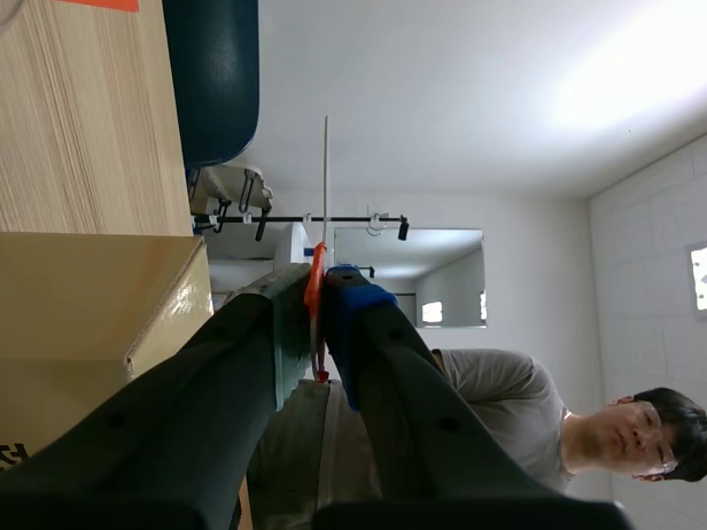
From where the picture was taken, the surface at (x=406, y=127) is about 1.9 m away.
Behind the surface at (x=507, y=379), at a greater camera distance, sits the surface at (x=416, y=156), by 1.3 m.
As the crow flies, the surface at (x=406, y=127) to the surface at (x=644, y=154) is 1.2 m.
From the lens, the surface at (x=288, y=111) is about 1.8 m away.
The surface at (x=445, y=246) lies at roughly 2.9 m from the camera.
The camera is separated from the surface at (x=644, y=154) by 2.1 m.
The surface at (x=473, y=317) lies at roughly 2.7 m from the camera.
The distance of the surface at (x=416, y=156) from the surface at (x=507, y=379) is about 1.5 m.
